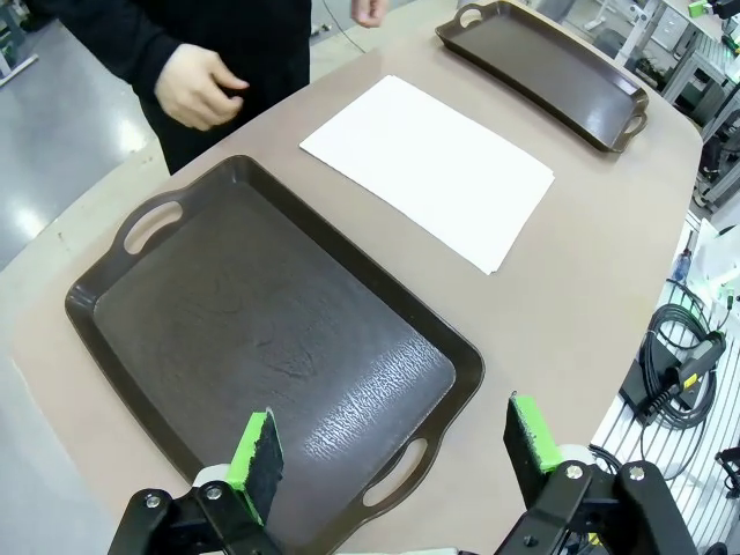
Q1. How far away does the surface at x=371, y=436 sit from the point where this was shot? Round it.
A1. I'd say 39 centimeters.

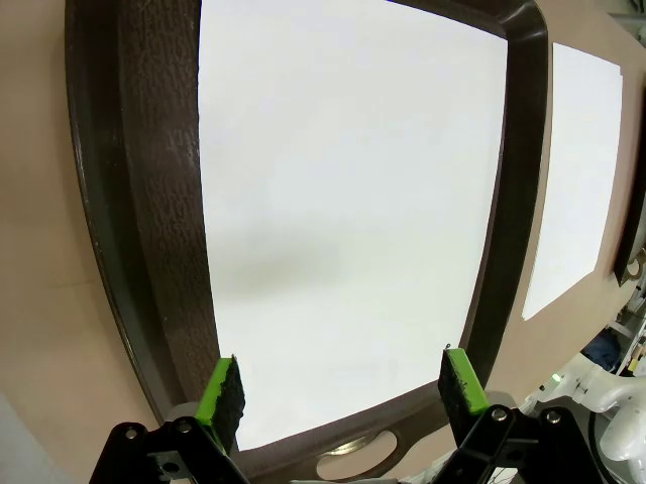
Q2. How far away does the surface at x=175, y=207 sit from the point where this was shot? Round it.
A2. I'd say 16 centimeters.

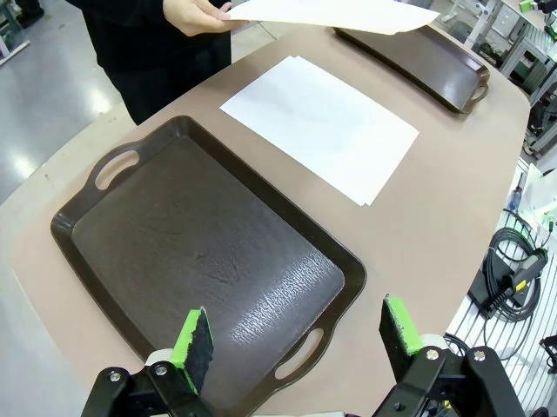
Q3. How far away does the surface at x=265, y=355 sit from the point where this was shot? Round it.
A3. I'd say 38 centimeters.

